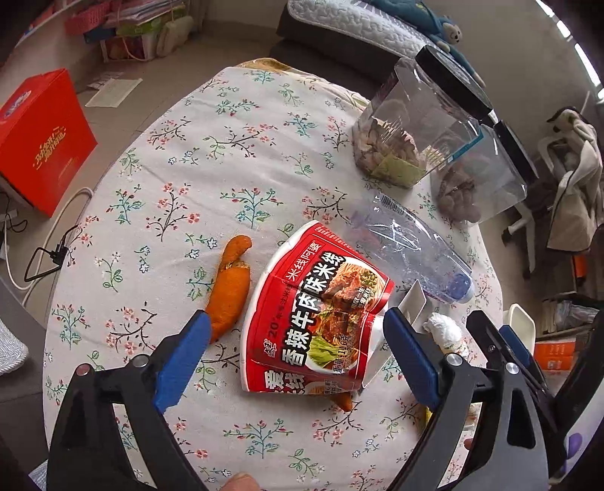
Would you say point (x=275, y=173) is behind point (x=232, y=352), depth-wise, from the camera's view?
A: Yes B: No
A: Yes
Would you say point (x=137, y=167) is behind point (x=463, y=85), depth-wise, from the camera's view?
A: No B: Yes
B: Yes
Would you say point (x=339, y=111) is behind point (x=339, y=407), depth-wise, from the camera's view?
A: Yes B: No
A: Yes
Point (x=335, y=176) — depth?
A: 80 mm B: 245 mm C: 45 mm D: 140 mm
B: 245 mm
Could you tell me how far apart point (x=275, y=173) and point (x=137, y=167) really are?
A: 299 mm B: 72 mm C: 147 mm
C: 147 mm
